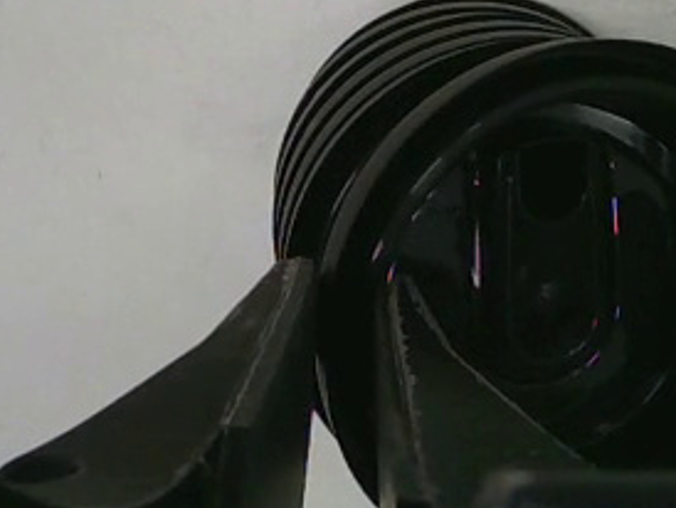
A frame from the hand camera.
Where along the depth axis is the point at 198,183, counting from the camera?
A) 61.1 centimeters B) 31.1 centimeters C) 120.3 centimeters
B) 31.1 centimeters

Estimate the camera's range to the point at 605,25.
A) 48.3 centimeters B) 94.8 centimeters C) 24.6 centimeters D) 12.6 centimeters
C) 24.6 centimeters

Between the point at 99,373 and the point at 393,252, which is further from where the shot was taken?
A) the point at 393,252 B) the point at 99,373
B) the point at 99,373

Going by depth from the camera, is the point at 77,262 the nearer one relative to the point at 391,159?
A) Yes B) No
B) No

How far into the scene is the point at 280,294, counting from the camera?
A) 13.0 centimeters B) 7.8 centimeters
A) 13.0 centimeters

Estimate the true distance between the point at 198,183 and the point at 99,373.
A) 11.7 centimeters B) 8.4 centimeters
B) 8.4 centimeters

